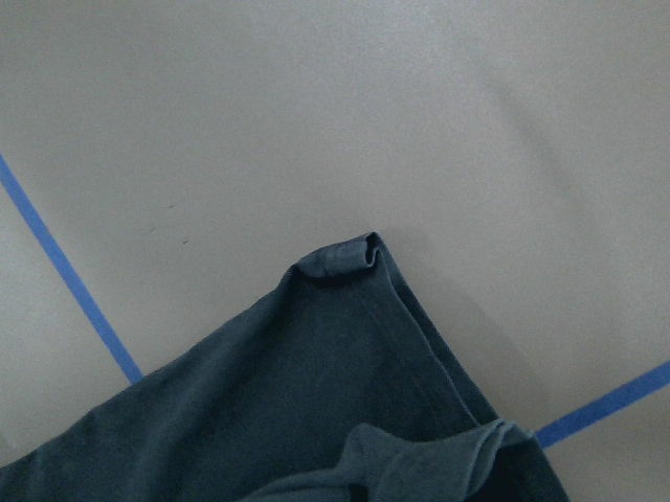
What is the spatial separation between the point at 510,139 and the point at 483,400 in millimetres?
125

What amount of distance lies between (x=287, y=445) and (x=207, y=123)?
177mm

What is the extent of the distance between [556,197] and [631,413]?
4.27 inches

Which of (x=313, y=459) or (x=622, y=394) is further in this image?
(x=313, y=459)

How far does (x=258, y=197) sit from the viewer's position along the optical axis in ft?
0.841

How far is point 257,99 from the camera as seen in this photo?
0.826 feet

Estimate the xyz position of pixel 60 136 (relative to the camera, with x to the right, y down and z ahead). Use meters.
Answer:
(-0.158, -0.065, 0.277)

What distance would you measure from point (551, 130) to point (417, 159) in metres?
0.062

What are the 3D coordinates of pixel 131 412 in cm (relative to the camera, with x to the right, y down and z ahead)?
(-11.7, 9.3, 27.5)

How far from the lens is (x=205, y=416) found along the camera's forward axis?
0.266 m

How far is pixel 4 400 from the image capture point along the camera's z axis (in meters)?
0.301

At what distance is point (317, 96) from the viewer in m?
0.245

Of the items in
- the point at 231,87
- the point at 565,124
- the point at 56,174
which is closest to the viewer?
the point at 565,124

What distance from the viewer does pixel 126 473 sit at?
0.914 feet

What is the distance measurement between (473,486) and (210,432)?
5.60 inches

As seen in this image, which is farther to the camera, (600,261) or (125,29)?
(125,29)

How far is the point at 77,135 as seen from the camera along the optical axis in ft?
0.901

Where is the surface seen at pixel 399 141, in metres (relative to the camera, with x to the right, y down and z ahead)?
(0.031, -0.053, 0.239)

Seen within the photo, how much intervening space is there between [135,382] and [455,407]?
0.588 ft

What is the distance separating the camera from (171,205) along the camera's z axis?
26.7cm

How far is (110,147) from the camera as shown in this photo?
0.271 m

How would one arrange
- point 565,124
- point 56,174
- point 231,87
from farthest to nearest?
point 56,174
point 231,87
point 565,124

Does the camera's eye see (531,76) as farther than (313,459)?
No
